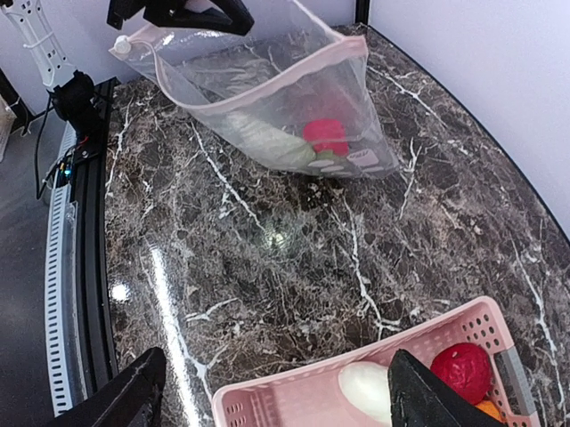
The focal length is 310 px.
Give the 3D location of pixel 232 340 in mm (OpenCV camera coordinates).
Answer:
(-52, 149, 338)

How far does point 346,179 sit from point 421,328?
0.25 metres

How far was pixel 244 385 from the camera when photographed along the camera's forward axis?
0.774 feet

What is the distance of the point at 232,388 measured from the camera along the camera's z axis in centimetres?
23.5

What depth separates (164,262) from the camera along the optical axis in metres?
0.40

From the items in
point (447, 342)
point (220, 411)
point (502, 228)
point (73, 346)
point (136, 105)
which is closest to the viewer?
point (220, 411)

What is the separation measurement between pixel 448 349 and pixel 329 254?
189 mm

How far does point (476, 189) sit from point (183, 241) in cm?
45.6

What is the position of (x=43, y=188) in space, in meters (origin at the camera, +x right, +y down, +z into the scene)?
(-0.471, -0.052, 0.490)

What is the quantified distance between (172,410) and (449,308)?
361mm

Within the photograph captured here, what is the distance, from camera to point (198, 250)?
403mm

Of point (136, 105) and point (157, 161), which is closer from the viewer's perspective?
point (157, 161)

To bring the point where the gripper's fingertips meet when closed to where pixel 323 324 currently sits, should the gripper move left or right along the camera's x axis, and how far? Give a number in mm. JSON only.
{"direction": "right", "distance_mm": 55}

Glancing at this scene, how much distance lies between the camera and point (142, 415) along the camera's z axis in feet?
0.25

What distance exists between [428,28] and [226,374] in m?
0.77

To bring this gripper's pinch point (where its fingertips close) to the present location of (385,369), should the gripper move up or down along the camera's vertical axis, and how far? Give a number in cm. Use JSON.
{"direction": "down", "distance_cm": 10.5}

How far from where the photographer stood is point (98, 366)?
1.053ft

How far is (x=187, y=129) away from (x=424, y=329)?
49.2cm

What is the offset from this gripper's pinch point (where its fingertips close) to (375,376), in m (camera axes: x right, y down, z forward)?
(0.096, 0.108, 0.167)

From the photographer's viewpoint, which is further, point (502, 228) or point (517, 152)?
point (517, 152)

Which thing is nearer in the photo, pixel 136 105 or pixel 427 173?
pixel 427 173

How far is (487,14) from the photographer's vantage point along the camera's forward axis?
1.266 feet

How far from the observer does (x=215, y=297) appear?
0.37 metres

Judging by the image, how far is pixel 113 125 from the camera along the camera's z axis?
568mm

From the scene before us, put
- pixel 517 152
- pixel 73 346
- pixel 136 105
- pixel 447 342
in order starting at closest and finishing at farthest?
pixel 447 342
pixel 73 346
pixel 517 152
pixel 136 105

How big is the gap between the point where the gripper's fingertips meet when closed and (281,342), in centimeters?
25.8

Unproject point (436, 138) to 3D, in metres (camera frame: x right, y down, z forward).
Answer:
(0.283, -0.134, 0.478)
